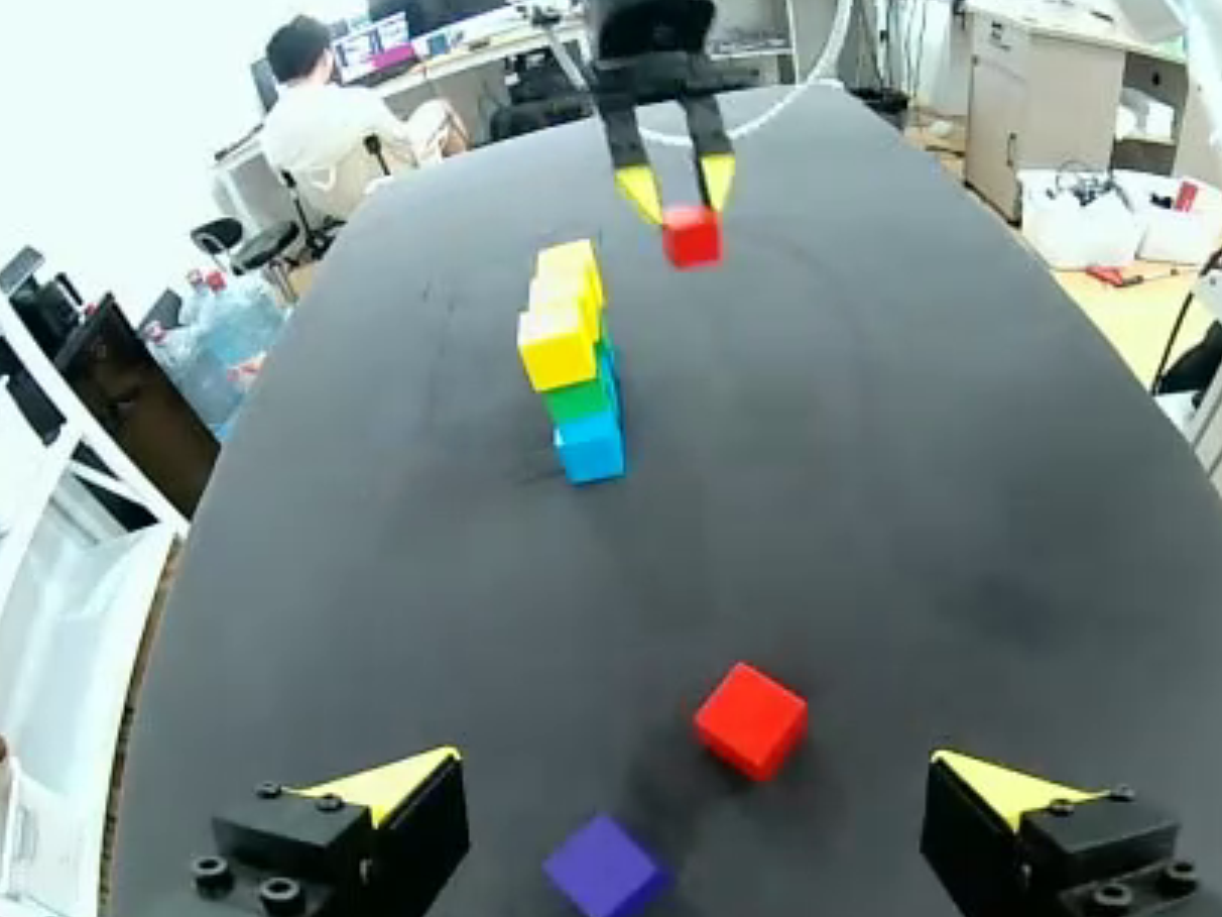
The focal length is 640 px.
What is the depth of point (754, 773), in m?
0.22
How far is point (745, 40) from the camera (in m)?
2.24
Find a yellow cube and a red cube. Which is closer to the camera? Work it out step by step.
Yellow cube: pixel (552, 334), depth ~ 28.1 cm
Red cube: pixel (754, 718), depth ~ 22.5 cm
Comparison: 22.5 < 28.1
Answer: red cube
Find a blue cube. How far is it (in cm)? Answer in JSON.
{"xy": [585, 440], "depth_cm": 32.0}
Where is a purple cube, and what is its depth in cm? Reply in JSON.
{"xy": [606, 876], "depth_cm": 19.5}
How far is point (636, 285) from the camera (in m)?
0.45
